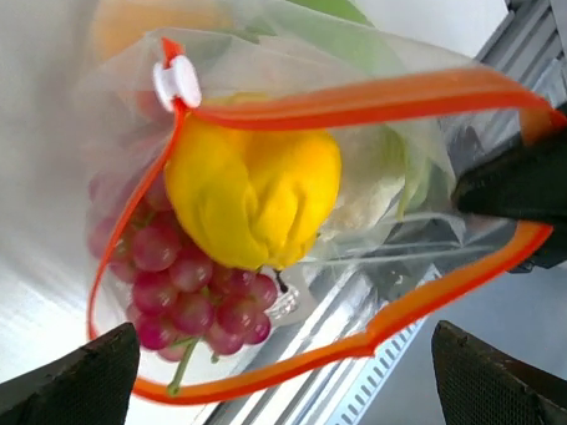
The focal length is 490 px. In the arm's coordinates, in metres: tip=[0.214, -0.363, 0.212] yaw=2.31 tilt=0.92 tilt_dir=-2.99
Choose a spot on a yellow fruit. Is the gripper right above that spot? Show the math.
Yellow fruit: pixel (254, 196)
Where the gripper would land: (188, 290)
Offset right in the picture ≈ 0.000 m
Offset up in the picture ≈ 0.040 m
Picture right, in the arm's axes = (cos(yaw), sin(yaw)) = (cos(2.31), sin(2.31)) = (-0.674, 0.739)
Picture up, in the arm's axes = (-sin(yaw), cos(yaw)) = (-0.739, -0.674)
Move = offset right × picture right + offset up × picture up = 0.000 × (-0.674, 0.739) + 0.040 × (-0.739, -0.674) = (-0.030, -0.027) m
Goal = tip + move = (0.214, -0.363) + (-0.030, -0.027) = (0.184, -0.390) m
Length of the move = √((-0.030)² + (-0.027)²) = 0.040 m
Lined up (within 0.02 m)? 0.040 ≥ 0.02, so no
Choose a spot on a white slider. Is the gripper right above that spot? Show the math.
White slider: pixel (180, 81)
Where the gripper would land: (188, 290)
Offset right in the picture ≈ -0.019 m
Offset up in the picture ≈ 0.074 m
Picture right, in the arm's axes = (cos(yaw), sin(yaw)) = (cos(2.31), sin(2.31)) = (-0.674, 0.739)
Picture up, in the arm's axes = (-sin(yaw), cos(yaw)) = (-0.739, -0.674)
Move = offset right × picture right + offset up × picture up = -0.019 × (-0.674, 0.739) + 0.074 × (-0.739, -0.674) = (-0.042, -0.064) m
Goal = tip + move = (0.214, -0.363) + (-0.042, -0.064) = (0.172, -0.427) m
Length of the move = √((-0.042)² + (-0.064)²) = 0.077 m
Lined up (within 0.02 m)? 0.077 ≥ 0.02, so no
